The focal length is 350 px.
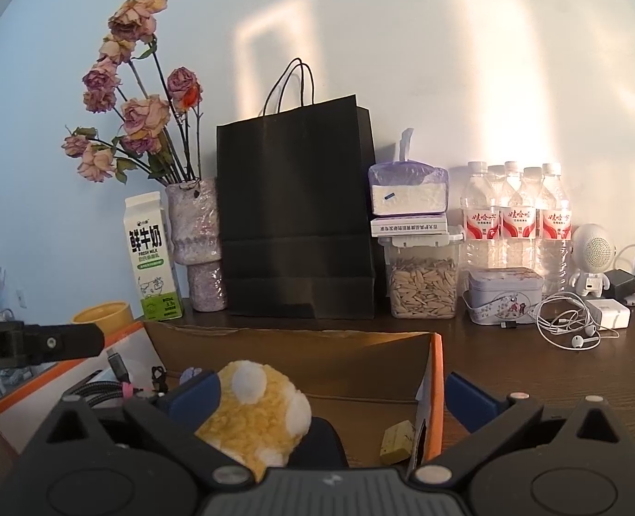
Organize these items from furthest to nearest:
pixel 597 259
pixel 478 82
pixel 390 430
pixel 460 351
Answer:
1. pixel 478 82
2. pixel 597 259
3. pixel 460 351
4. pixel 390 430

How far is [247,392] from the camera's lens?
165mm

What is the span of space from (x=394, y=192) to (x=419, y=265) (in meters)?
0.109

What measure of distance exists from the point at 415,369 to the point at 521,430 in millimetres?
221

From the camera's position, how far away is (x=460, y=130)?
0.515 meters

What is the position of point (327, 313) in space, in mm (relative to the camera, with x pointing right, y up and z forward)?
(15, -85, 529)

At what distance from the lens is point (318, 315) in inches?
21.04

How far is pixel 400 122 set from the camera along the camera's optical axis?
21.48 inches

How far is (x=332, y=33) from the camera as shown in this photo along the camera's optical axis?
54.6 centimetres

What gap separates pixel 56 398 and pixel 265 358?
219 mm

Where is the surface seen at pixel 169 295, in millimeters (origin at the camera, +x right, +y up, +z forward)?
(-272, -64, 590)

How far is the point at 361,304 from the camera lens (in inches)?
19.91

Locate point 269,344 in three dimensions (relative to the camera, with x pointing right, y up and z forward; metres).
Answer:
(-0.045, -0.080, 0.313)

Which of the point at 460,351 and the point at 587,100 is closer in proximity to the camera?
the point at 460,351

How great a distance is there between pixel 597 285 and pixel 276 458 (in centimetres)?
56.1

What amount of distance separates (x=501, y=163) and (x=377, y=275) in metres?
0.284

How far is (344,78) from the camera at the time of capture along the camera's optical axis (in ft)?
1.836

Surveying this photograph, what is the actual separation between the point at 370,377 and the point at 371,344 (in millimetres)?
34

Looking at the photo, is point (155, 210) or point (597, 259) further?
point (155, 210)

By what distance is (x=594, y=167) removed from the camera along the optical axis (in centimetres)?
44.0

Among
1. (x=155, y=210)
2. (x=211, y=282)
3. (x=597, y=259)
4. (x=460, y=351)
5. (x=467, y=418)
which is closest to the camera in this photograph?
(x=467, y=418)

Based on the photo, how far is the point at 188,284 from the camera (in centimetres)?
63.4

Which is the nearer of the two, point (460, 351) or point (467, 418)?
point (467, 418)
